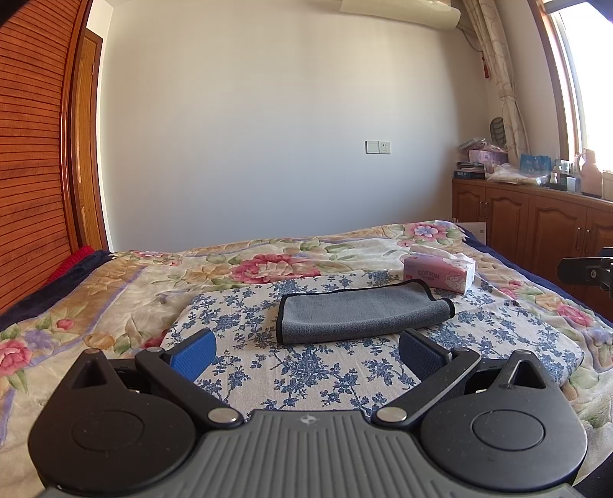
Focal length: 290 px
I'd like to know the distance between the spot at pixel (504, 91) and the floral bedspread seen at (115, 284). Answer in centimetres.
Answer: Around 227.8 centimetres, point to point.
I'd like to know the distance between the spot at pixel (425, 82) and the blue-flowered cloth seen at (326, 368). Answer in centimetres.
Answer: Around 207.1 centimetres, point to point.
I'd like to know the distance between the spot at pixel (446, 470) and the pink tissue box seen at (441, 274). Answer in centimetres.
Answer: Around 59.2 centimetres, point to point.
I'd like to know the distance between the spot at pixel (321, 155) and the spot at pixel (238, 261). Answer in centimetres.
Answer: Around 109.0 centimetres, point to point.
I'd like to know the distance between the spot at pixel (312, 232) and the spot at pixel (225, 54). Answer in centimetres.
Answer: Around 136.4 centimetres, point to point.
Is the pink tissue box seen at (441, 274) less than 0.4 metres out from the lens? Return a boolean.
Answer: False
